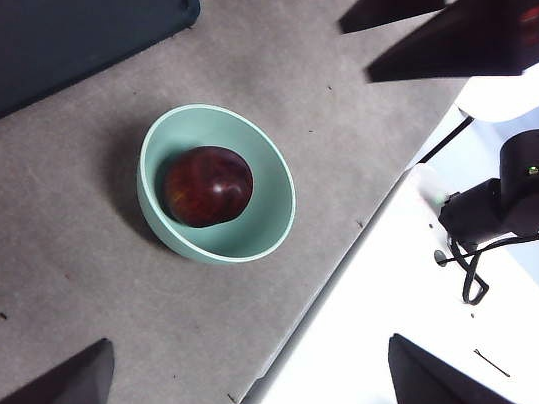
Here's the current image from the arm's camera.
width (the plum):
2.5 inches
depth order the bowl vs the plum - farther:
the bowl
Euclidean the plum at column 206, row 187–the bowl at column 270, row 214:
2.7 inches
